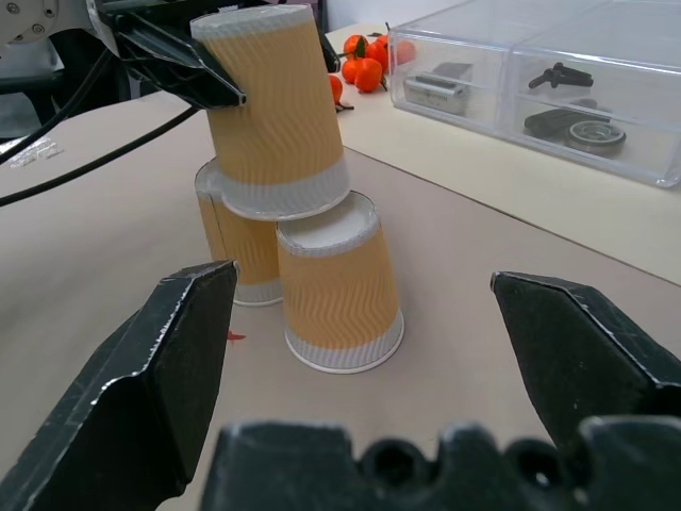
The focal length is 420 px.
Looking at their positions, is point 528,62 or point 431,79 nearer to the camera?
point 528,62

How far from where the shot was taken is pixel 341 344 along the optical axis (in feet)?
0.75

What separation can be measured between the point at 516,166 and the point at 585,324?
366 millimetres

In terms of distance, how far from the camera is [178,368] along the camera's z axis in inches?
2.52

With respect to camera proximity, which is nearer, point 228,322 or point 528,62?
point 228,322

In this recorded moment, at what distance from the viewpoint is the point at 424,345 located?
0.809ft

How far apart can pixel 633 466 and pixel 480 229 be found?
0.29 m

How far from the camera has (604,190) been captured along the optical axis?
351mm

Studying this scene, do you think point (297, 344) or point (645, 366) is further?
point (297, 344)

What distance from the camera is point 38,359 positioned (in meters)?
0.27

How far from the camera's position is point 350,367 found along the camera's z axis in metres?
0.24

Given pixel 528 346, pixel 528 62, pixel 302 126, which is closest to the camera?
pixel 528 346

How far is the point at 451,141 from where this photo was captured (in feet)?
1.49

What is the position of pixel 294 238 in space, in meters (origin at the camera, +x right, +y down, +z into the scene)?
(-0.020, -0.006, 0.203)

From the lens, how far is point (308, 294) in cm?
21.2

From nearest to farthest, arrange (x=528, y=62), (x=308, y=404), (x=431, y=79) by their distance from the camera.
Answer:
(x=308, y=404) < (x=528, y=62) < (x=431, y=79)

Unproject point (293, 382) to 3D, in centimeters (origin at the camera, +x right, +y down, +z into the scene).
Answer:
(-2.4, 7.3, 23.7)

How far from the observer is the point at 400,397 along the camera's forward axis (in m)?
0.22

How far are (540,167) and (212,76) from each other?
32.9 centimetres

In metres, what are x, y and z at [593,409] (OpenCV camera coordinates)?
(0.041, 0.025, 0.067)

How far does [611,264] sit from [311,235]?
21.1 cm

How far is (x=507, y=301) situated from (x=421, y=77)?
45.9 centimetres

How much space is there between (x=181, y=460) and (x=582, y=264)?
0.959 ft
